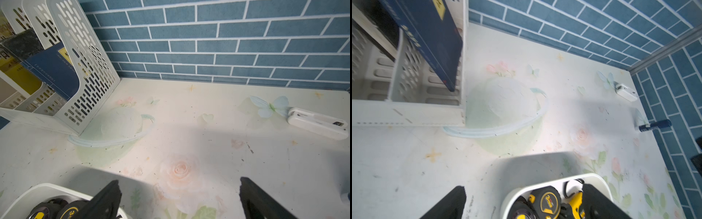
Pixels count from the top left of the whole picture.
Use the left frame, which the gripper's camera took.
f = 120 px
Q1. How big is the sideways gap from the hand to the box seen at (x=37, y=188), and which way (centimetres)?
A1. About 27.1 centimetres to the left.

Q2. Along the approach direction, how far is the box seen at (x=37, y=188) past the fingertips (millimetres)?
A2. Looks like 88 millimetres.

